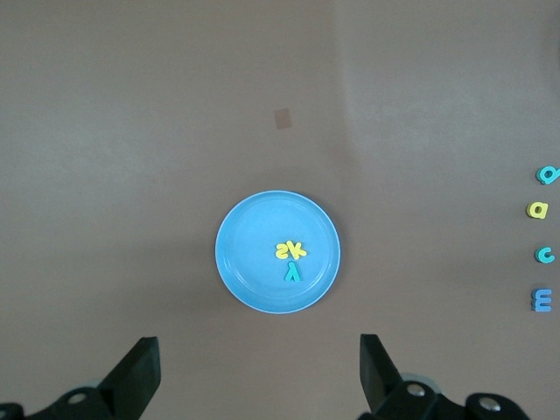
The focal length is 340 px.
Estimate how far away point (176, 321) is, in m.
0.585
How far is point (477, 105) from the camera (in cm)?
51.1
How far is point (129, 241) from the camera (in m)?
0.577
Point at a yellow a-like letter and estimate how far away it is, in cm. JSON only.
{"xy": [538, 211], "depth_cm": 52.0}
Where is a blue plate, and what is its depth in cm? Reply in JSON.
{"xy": [249, 283], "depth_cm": 56.1}
